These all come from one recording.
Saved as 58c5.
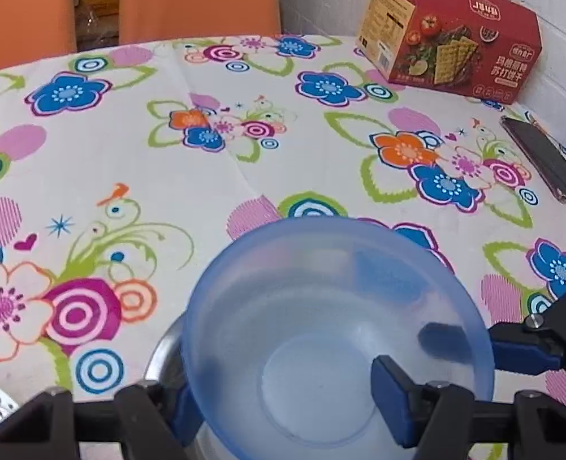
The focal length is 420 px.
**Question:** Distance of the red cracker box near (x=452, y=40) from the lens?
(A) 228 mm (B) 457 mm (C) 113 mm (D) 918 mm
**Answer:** B

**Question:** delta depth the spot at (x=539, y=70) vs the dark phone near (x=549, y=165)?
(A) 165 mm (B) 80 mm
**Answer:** B

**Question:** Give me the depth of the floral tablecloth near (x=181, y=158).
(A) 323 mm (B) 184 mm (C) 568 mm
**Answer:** A

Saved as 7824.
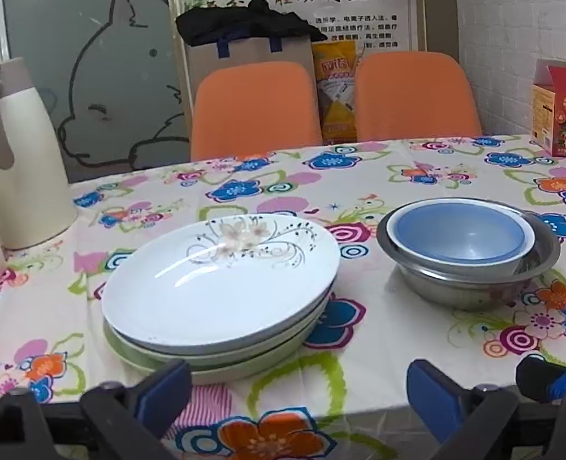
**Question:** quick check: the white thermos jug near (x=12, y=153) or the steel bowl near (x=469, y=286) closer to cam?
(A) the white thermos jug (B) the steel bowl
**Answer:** B

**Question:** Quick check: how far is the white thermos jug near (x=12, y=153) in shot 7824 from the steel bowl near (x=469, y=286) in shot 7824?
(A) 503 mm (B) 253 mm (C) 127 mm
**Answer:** A

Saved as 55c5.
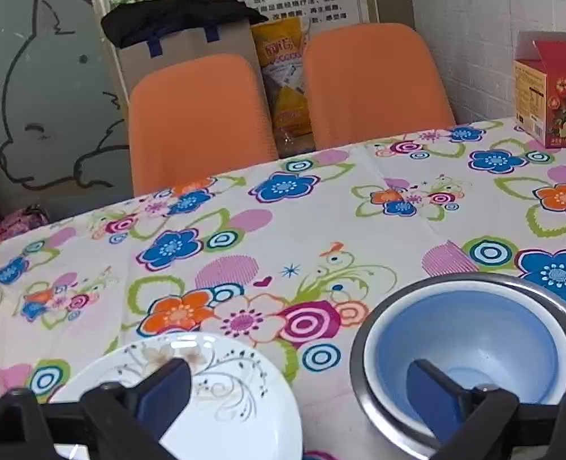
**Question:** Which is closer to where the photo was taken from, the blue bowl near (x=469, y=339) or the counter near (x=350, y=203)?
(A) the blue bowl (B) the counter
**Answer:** A

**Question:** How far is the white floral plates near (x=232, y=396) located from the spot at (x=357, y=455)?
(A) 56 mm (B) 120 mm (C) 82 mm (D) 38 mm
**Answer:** C

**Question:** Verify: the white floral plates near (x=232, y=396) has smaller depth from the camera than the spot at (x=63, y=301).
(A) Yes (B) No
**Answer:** A

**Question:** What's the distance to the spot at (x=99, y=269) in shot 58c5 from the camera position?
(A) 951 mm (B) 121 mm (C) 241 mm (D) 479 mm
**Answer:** C

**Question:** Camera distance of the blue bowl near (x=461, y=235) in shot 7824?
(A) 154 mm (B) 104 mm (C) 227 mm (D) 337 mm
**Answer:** D

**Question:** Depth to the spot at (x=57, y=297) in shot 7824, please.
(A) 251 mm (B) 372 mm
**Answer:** B

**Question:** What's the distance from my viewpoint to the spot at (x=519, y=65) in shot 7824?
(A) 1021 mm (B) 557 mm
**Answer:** A

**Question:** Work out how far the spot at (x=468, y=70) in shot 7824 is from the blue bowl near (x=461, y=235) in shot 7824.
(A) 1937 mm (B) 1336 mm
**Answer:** B

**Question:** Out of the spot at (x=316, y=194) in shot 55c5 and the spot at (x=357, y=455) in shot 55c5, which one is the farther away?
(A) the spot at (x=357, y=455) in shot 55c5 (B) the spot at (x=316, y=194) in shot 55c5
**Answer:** B

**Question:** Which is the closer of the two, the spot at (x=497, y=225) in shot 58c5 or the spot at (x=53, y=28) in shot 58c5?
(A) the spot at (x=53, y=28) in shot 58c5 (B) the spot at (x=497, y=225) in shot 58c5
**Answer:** B

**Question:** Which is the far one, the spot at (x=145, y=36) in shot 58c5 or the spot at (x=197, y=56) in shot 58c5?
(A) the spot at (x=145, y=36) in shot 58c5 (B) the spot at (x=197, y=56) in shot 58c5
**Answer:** A

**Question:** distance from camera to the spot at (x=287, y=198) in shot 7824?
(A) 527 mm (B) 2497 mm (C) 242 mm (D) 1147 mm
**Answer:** A

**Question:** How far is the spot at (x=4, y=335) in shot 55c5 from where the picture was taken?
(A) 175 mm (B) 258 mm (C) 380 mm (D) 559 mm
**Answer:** C

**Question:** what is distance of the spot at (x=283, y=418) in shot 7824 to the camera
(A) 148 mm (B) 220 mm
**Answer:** B

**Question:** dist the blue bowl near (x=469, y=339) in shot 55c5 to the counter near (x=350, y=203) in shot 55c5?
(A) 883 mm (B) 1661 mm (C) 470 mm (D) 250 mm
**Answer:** D

